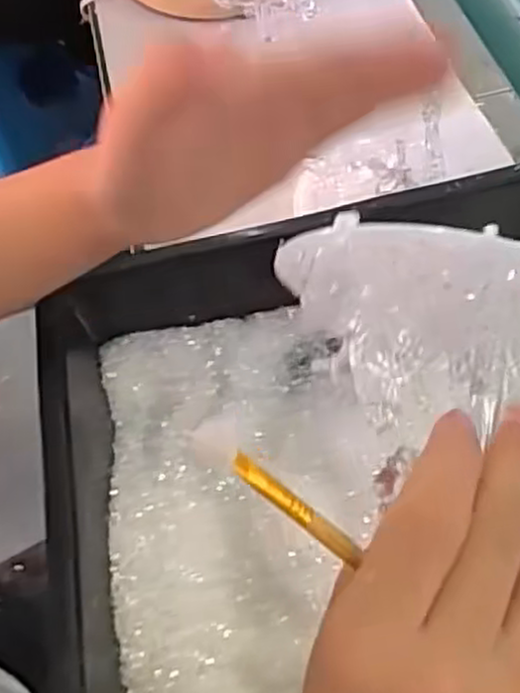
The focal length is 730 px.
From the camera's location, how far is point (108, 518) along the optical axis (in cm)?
41.7

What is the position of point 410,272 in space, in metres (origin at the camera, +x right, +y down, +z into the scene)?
(0.055, -0.027, 0.256)

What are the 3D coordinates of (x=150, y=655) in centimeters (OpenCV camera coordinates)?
(-4.6, 13.9, 38.9)

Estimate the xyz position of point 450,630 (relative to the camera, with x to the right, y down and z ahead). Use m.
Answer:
(0.056, 0.078, 0.218)

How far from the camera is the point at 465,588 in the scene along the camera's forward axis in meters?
0.221

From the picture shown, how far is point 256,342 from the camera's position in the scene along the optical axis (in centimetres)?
48.3

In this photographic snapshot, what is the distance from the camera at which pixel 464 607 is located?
22.0 centimetres

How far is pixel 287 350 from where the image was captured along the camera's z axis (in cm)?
48.2

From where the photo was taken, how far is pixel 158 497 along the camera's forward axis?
43.3 centimetres

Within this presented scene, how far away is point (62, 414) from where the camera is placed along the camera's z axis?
40.0cm

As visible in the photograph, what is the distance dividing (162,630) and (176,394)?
0.135 m

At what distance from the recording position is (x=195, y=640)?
1.293 feet

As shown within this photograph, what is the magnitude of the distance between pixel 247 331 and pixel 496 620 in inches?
11.36

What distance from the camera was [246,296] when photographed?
48.4 centimetres
